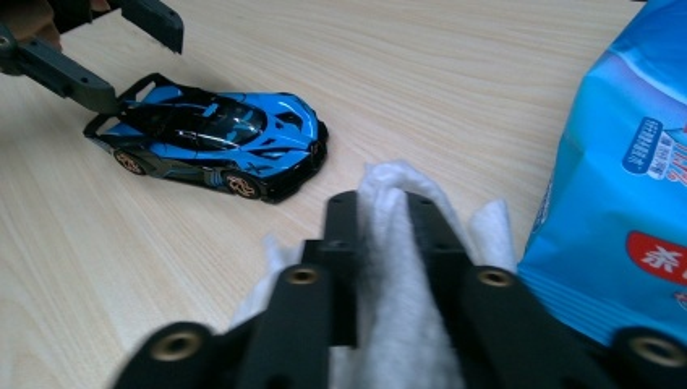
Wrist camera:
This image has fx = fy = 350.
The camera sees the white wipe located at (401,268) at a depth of 8cm.
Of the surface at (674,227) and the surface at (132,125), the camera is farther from the surface at (132,125).
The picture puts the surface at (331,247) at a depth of 7cm.
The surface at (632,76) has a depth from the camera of 13cm.
